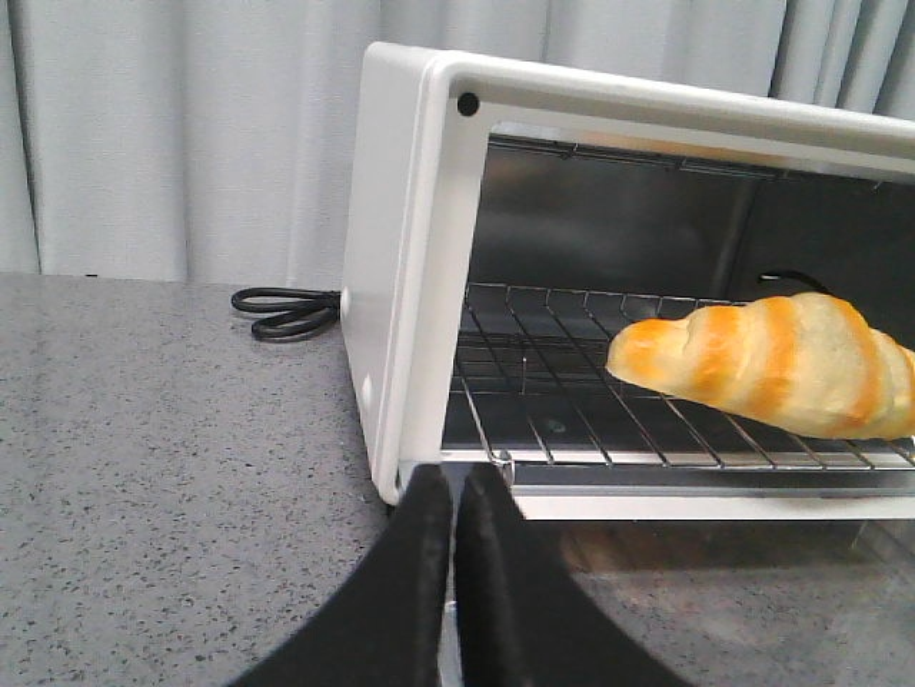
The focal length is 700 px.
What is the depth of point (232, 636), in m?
0.253
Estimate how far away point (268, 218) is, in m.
0.593
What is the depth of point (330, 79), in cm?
55.1
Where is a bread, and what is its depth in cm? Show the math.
Pixel: (795, 364)
Endpoints: (761, 299), (761, 421)
Apparent span = 421 - 299 = 122 px
True span: about 5.3 cm
Depth = focal length * true span / apparent span = 700 * 5.3 / 122 = 30.4 cm
